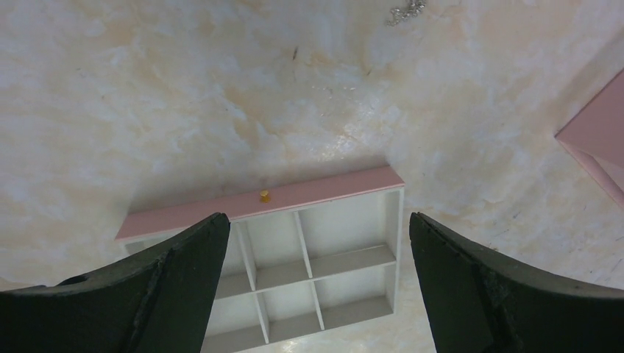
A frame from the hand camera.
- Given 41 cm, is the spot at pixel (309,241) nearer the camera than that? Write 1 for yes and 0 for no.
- 1
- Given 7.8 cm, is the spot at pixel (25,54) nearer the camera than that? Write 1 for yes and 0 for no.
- 0
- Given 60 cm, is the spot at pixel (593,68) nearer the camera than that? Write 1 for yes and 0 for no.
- 1
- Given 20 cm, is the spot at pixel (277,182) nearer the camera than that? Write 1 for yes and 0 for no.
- 0
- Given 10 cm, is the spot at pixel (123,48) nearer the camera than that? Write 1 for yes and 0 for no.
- 0
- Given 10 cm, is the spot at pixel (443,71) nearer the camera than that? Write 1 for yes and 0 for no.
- 0
